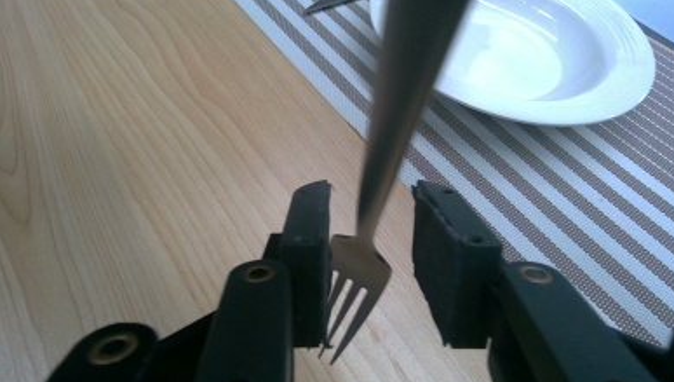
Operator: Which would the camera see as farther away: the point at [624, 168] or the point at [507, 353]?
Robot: point at [624, 168]
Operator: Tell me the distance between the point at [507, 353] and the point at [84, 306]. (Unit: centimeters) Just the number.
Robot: 20.1
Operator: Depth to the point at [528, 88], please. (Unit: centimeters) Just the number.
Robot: 28.7
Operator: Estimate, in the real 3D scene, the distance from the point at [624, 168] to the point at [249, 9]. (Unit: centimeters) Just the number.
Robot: 31.7
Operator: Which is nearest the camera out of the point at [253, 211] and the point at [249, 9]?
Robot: point at [253, 211]
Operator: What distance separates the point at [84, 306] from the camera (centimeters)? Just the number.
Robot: 18.9
